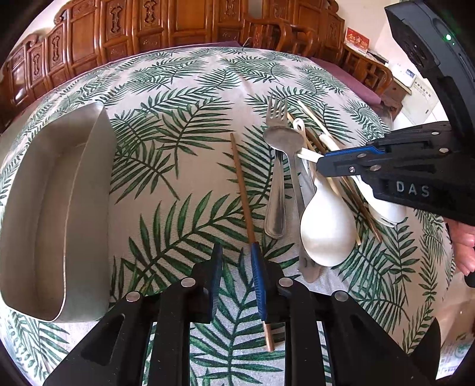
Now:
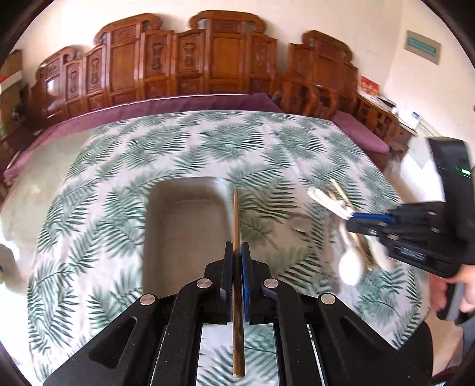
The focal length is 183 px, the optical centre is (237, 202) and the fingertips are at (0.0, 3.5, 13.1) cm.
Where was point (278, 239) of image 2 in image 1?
[180, 180]
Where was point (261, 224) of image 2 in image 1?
[160, 159]
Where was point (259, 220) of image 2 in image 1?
[159, 152]
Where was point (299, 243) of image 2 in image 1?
[223, 187]
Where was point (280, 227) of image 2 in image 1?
[191, 161]
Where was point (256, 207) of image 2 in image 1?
[160, 136]
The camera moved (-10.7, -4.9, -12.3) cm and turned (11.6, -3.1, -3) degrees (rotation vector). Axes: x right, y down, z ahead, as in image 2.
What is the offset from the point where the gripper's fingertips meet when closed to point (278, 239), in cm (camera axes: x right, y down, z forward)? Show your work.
In image 1: (180, 180)
Lens distortion: small
With the camera's turn undone = (180, 180) rotated by (-11.6, 3.1, 3) degrees = (191, 215)
Disparity in x = 191 - 278 = -87 px
Pixels from centre = 191 - 237 = -46 px
Depth = (focal length · move right - pixels from centre · move ahead) / disparity = (183 · (-10.7) - (-46) · (-12.3)) / (-87) = (-1958.1 - 565.8) / (-87) = -2523.9 / (-87) = 29.0 cm
Right of the camera ≈ 6.8 cm
Down from the camera ≈ 6.1 cm
From the fingertips = (right, down, depth) - fingertips = (6.8, 6.1, 29.0) - (0.0, 3.5, 13.1) = (6.8, 2.6, 15.9) cm
Between the fingers? no
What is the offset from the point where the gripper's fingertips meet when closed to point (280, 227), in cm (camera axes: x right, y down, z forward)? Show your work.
In image 1: (191, 161)
Lens distortion: small
With the camera's turn undone = (191, 161) rotated by (-11.6, 3.1, 3) degrees = (204, 197)
Disparity in x = 204 - 280 = -76 px
Pixels from centre = 204 - 237 = -33 px
Depth = (focal length · move right - pixels from centre · move ahead) / disparity = (183 · (-10.7) - (-33) · (-12.3)) / (-76) = (-1958.1 - 405.9) / (-76) = -2364 / (-76) = 31.1 cm
Right of the camera ≈ 7.6 cm
Down from the camera ≈ 4.5 cm
From the fingertips = (right, down, depth) - fingertips = (7.6, 4.5, 31.1) - (0.0, 3.5, 13.1) = (7.6, 1.0, 18.0) cm
Between the fingers? no
